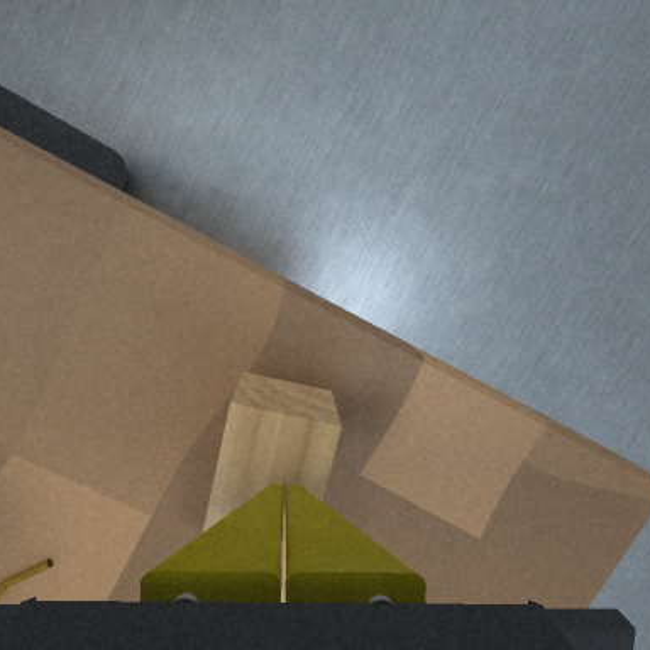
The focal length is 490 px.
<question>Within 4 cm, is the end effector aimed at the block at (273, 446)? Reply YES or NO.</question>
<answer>YES</answer>
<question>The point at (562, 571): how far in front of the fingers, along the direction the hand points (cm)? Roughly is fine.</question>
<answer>4 cm</answer>
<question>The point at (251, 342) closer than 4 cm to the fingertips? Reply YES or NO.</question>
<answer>NO</answer>
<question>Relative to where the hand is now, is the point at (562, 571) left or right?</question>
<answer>right</answer>
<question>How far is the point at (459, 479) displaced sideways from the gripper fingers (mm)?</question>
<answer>right: 65 mm</answer>
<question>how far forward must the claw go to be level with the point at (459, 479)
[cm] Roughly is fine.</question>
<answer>4 cm</answer>
